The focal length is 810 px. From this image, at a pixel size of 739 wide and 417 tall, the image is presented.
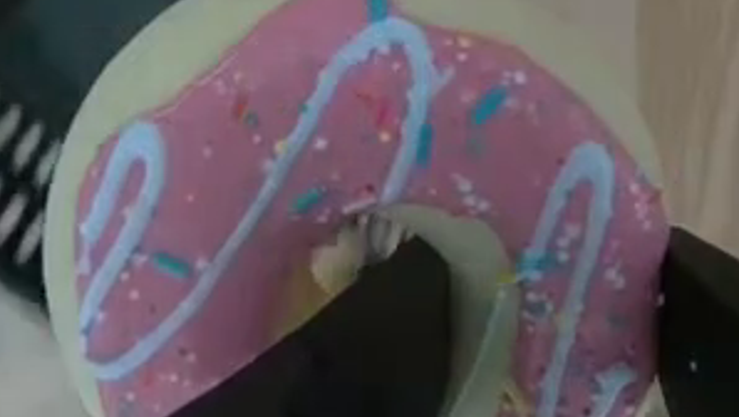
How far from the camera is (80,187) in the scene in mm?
98

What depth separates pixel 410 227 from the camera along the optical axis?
96mm

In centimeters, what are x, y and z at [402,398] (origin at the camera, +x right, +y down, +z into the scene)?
(0.3, 1.7, 7.5)

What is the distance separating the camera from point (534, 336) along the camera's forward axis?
9.5 centimetres

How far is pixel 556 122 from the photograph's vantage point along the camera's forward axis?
3.53 inches

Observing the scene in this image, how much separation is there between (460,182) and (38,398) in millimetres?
235

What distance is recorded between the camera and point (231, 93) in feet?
0.30

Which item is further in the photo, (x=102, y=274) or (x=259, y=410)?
(x=102, y=274)

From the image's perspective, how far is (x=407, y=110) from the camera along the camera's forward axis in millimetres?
90

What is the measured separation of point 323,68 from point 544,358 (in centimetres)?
4.3

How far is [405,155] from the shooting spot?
91 millimetres

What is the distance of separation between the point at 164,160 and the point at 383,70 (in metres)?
0.03

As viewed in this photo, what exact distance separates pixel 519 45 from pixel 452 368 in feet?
0.13

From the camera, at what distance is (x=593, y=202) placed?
91 mm

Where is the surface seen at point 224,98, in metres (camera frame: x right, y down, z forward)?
(-0.016, -0.012, 0.091)

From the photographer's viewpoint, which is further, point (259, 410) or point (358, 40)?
point (358, 40)

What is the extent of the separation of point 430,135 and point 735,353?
0.129 ft

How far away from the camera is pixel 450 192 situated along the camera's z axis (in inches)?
3.61

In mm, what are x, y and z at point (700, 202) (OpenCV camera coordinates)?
(113, -2, 264)
